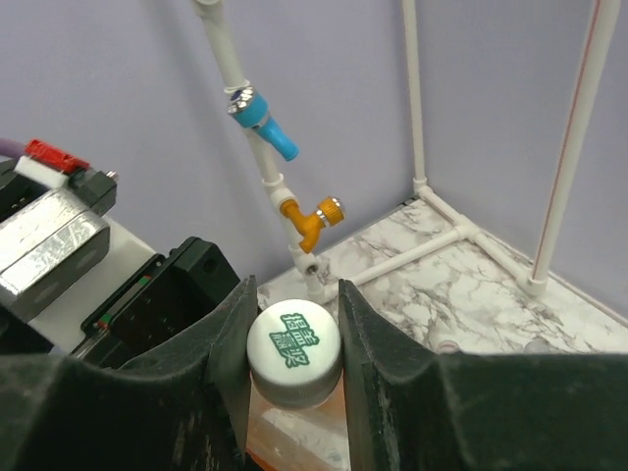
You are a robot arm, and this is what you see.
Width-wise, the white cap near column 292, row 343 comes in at 1.1 in.
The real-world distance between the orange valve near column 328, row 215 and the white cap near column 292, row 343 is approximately 16.8 in.
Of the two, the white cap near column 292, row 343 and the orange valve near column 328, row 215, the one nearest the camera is the white cap.
